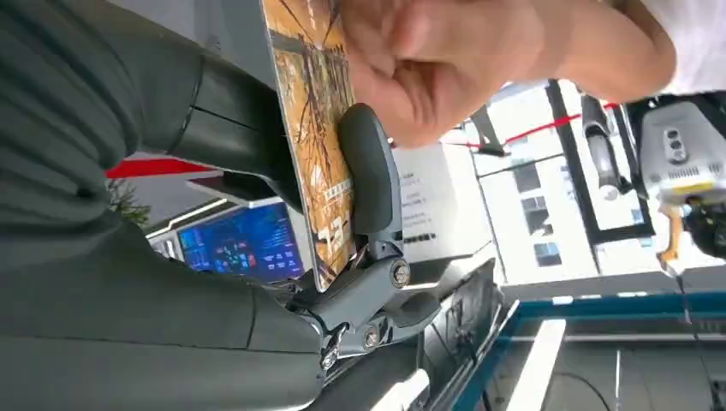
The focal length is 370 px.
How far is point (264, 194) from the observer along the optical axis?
1031 millimetres

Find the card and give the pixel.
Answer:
[312,128]

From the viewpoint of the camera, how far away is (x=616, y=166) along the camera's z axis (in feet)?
5.087

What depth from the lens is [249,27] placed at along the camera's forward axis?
1.187m
